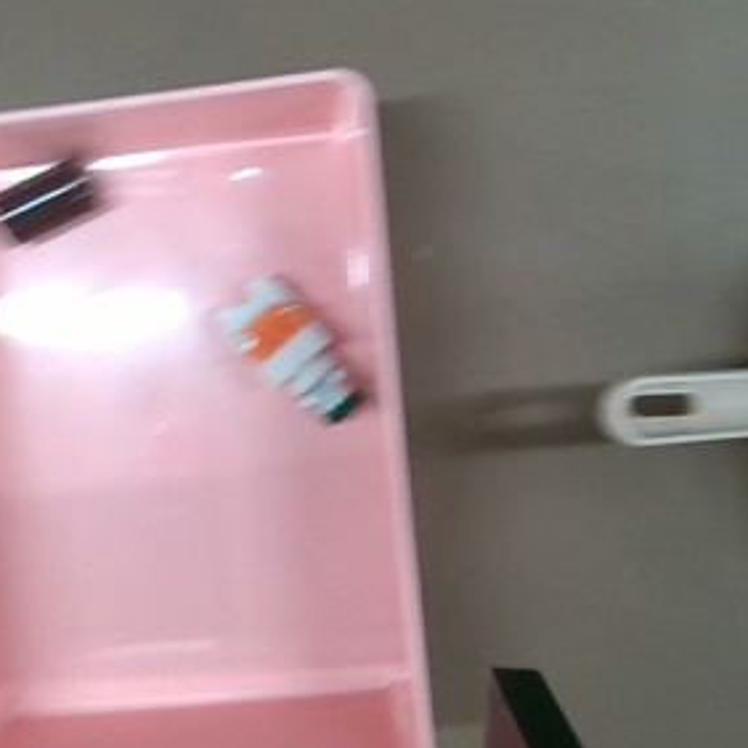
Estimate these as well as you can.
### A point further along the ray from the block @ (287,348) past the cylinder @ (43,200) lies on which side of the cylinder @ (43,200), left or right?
left

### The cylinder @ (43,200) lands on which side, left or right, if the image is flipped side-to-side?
right

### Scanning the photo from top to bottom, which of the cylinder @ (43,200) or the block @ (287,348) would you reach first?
the cylinder

